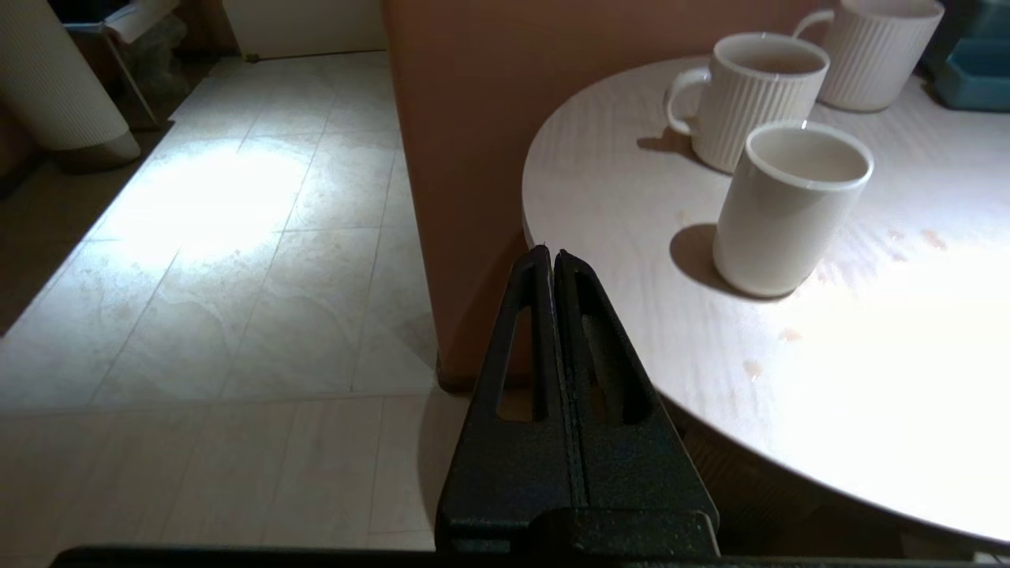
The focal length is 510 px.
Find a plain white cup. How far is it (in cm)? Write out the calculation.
Location: (773, 186)
Endpoints: (742, 289), (824, 125)
Span in pixels = sqrt((824 - 742)^2 + (289 - 125)^2) = 183 px
Physical span: about 12.9 cm
Depth = focal length * physical span / span in pixels = 510 * 12.9 / 183 = 36.0 cm
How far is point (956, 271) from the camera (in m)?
0.41
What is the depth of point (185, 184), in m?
1.74
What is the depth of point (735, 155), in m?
0.49
